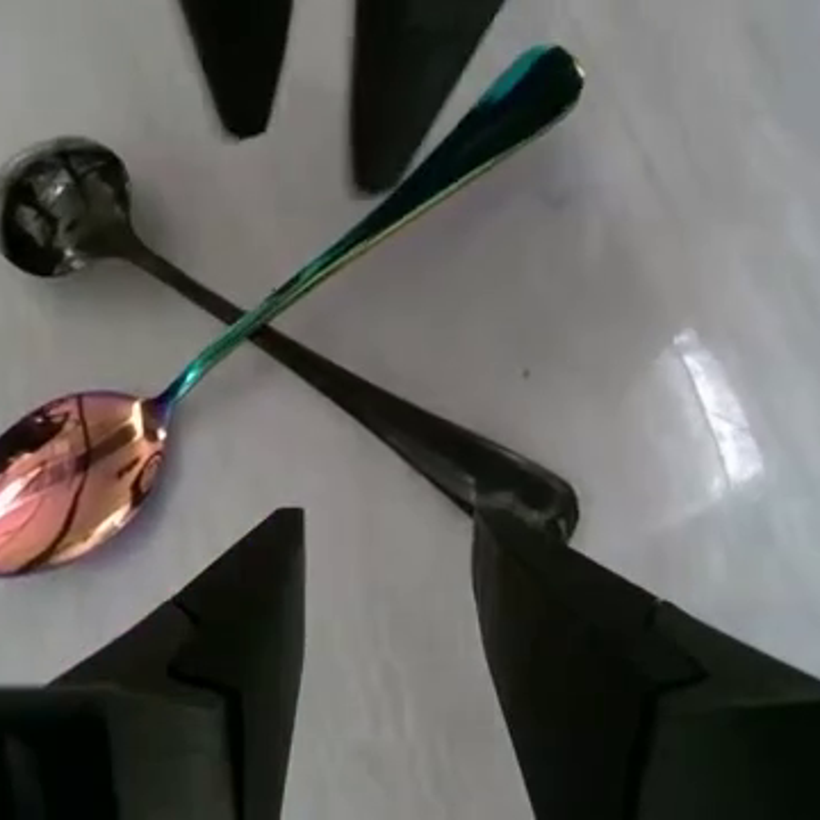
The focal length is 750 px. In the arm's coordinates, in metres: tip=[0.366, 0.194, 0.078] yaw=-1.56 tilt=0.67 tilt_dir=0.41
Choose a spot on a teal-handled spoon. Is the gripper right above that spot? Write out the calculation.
Teal-handled spoon: pixel (51, 493)
Where the gripper would land: (460, 568)
Gap right in the image ≈ -0.094 m
Gap up in the image ≈ 0.018 m
Image right, in the arm's axes = (cos(yaw), sin(yaw)) = (cos(-1.56), sin(-1.56)) = (0.011, -1.000)
Image up, in the arm's axes = (-sin(yaw), cos(yaw)) = (1.000, 0.011)
Move = gap right · image right + gap up · image up = -0.094 · (0.011, -1.000) + 0.018 · (1.000, 0.011) = (0.017, 0.094) m
Target = tip + move = (0.366, 0.194) + (0.017, 0.094) = (0.383, 0.288) m
Length of the move = √(0.017² + 0.094²) = 0.096 m
Lined up (within 0.02 m)? 0.096 ≥ 0.02, so no
